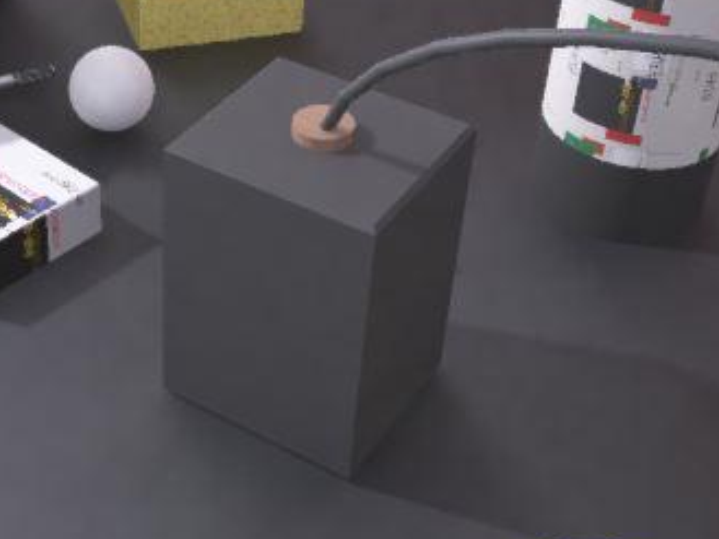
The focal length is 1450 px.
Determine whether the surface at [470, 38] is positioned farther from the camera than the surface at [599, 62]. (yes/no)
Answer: No
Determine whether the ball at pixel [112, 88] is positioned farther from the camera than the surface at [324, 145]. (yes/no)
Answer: Yes
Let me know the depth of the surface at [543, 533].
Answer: 511mm
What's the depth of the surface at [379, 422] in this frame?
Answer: 526mm
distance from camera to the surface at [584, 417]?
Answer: 557mm
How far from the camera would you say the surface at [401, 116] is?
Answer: 499mm
